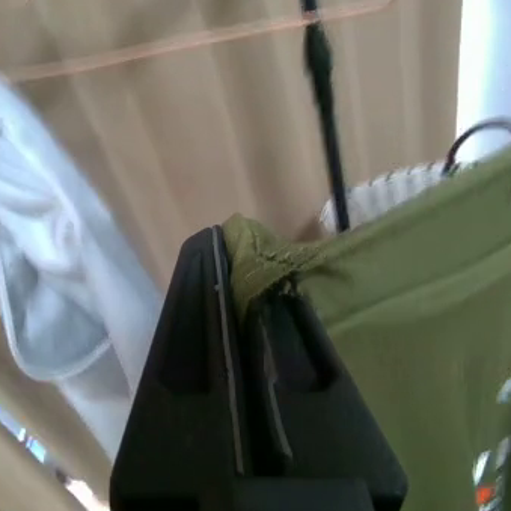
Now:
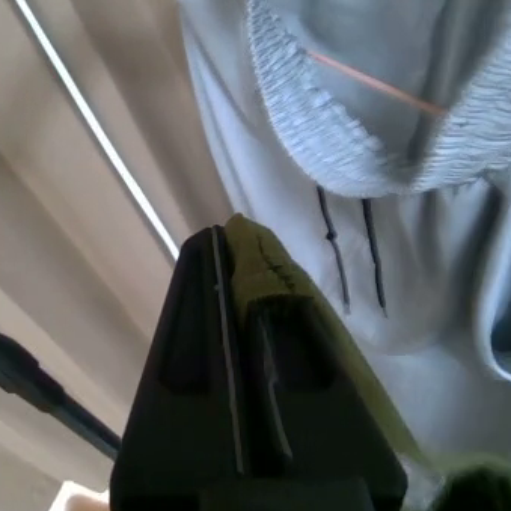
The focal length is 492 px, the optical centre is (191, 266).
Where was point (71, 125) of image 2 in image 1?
out of view
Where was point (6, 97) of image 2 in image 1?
out of view
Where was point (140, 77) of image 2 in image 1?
out of view
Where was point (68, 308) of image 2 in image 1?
out of view
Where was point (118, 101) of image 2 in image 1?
out of view
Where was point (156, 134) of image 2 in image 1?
out of view
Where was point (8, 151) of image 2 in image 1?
out of view
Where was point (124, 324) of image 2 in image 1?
out of view
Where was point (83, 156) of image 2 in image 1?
out of view
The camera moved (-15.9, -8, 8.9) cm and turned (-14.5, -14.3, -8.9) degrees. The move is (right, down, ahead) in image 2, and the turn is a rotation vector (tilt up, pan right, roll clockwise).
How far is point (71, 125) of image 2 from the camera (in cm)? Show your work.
Same point in image 1: out of view, so can't triangulate
Depth by eye ≈ 48.1 cm
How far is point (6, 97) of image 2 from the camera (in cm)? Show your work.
Same point in image 1: out of view, so can't triangulate
Depth by eye ≈ 43.7 cm
